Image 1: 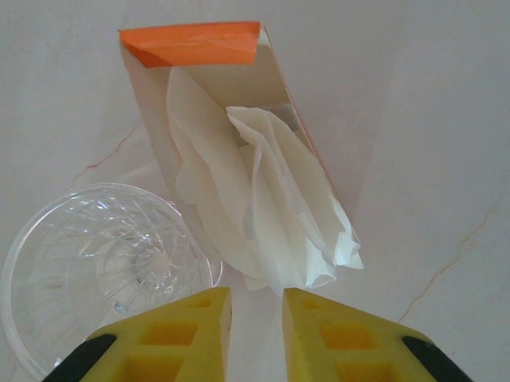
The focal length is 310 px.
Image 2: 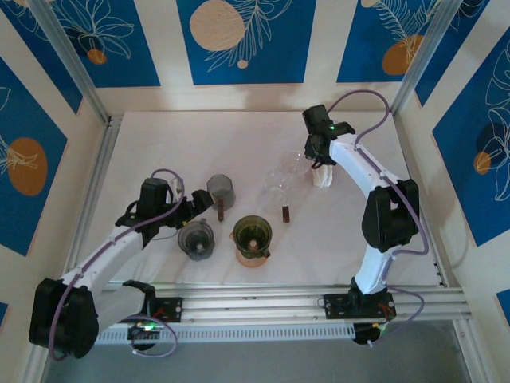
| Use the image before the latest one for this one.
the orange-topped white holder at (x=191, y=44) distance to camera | 0.11 m |
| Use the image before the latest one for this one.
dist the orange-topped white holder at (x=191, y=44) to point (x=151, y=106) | 0.03 m |
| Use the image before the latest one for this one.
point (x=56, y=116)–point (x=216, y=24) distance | 0.20 m |
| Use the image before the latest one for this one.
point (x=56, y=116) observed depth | 0.24 m |
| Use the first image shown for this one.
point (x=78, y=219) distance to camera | 0.17 m |
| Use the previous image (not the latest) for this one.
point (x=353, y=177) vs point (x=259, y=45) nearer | Point (x=259, y=45) |
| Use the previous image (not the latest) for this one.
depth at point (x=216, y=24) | 0.11 m |
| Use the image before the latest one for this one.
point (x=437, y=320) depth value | 0.22 m |
